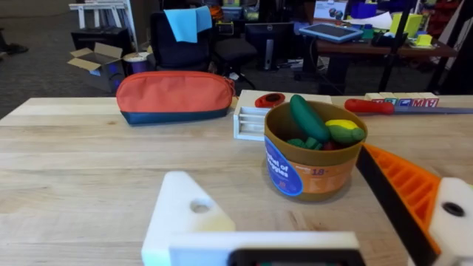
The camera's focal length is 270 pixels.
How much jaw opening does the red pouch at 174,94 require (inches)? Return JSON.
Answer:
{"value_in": 4.1}
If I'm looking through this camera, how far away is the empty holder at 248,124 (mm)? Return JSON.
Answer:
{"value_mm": 515}
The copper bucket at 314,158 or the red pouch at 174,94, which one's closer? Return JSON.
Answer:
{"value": "copper bucket"}
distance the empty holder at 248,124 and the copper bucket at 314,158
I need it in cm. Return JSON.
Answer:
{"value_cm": 20.6}
